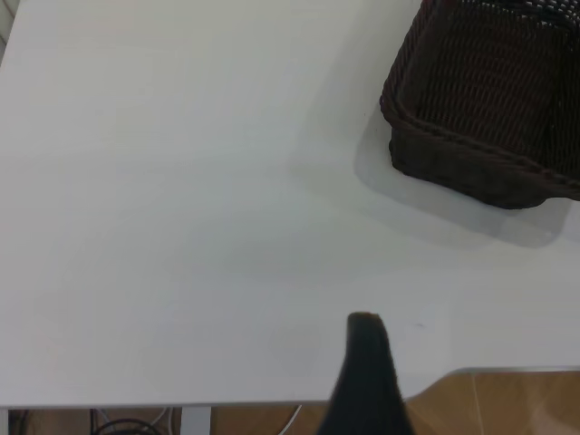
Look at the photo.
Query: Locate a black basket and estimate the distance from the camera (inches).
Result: (489, 100), 23 in
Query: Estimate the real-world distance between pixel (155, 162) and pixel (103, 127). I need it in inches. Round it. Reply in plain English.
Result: Best guess: 3 in.
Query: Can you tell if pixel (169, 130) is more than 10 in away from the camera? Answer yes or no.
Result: Yes.
